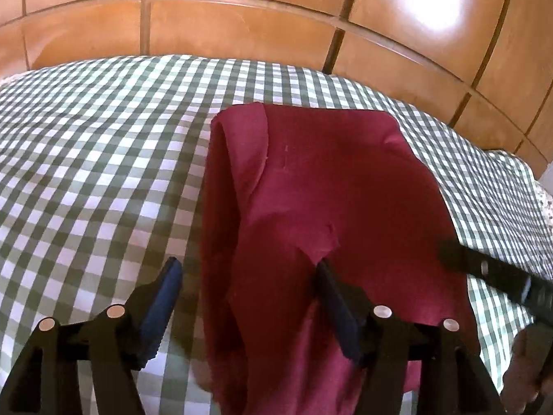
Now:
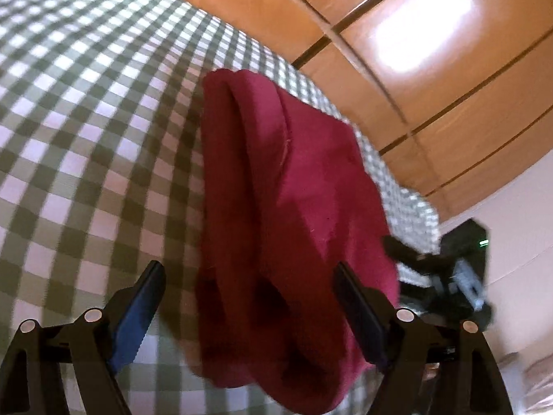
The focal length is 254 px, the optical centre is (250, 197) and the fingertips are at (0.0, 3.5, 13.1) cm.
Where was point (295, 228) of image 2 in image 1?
[269, 246]
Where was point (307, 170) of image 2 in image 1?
[297, 181]
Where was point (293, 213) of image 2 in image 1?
[267, 231]
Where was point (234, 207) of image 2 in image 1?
[221, 237]
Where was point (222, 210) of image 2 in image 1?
[211, 243]
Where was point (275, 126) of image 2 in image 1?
[257, 148]
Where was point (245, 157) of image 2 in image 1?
[234, 188]
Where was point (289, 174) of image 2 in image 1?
[264, 192]
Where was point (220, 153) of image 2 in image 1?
[211, 191]
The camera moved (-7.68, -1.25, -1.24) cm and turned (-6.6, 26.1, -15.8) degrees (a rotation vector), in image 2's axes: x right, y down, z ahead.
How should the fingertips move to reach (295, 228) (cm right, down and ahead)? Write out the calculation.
Same point in image 1: (269, 246)
Lens distortion: small
With the camera's turn undone = (269, 246) rotated by (6.6, -26.1, 15.8) degrees = (139, 206)
Disparity in x = 139 - 295 = -156 px
Pixels from centre = 139 - 250 = -111 px
Depth = (focal length × move right - pixels from centre × move ahead) / disparity = (254 × (-7.68) - (-111) × (-1.24)) / (-156) = (-1950.72 - 137.64) / (-156) = -2088.36 / (-156) = 13.4 cm
Right of the camera = (x - centre x) × depth / focal length = (295 - 250) × 13.4 / 254 = 2.4 cm
Down from the camera = (y - centre y) × depth / focal length = (228 - 197) × 13.4 / 254 = 1.6 cm
From the fingertips = (right, down, depth) - fingertips = (2.4, 1.6, 13.4) - (0.0, 3.5, 13.1) = (2.4, -1.9, 0.3) cm
Between the fingers? maybe
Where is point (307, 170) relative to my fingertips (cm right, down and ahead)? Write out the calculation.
Same point in image 1: (297, 181)
Lens distortion: small
With the camera's turn undone = (297, 181) rotated by (6.6, -26.1, 15.8) degrees = (187, 148)
Disparity in x = 187 - 307 = -120 px
Pixels from centre = 187 - 250 = -63 px
Depth = (focal length × move right - pixels from centre × move ahead) / disparity = (254 × (-7.68) - (-63) × (-1.24)) / (-120) = (-1950.72 - 78.12) / (-120) = -2028.84 / (-120) = 16.9 cm
Right of the camera = (x - centre x) × depth / focal length = (307 - 250) × 16.9 / 254 = 3.8 cm
Down from the camera = (y - centre y) × depth / focal length = (170 - 197) × 16.9 / 254 = -1.8 cm
From the fingertips = (right, down, depth) - fingertips = (3.8, -1.8, 16.9) - (0.0, 3.5, 13.1) = (3.8, -5.3, 3.8) cm
Between the fingers? no
